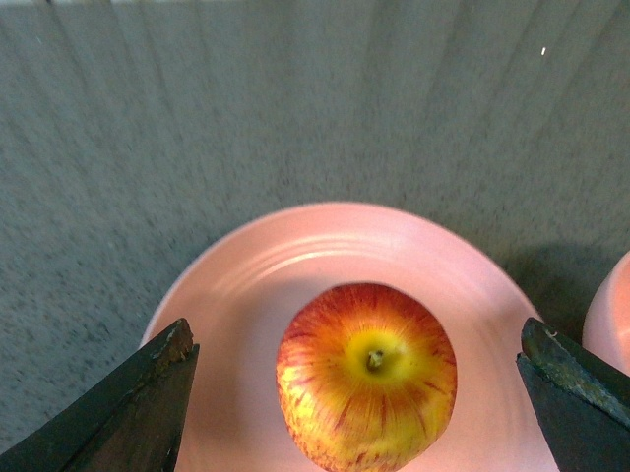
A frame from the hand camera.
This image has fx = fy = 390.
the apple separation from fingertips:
42 mm
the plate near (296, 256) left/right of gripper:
left
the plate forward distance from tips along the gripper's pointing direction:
114 mm
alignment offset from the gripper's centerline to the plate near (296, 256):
19 mm left, then 51 mm down
